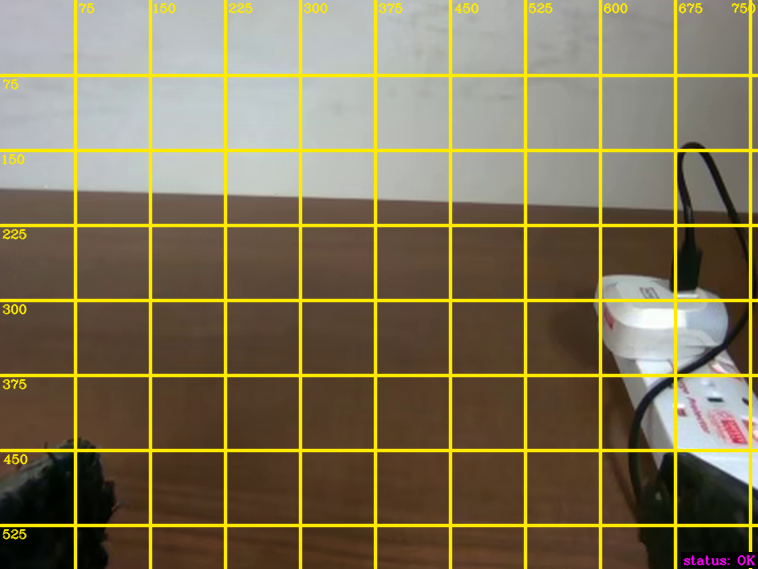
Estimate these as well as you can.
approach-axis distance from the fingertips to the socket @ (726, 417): 17.4 centimeters
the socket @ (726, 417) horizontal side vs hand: right
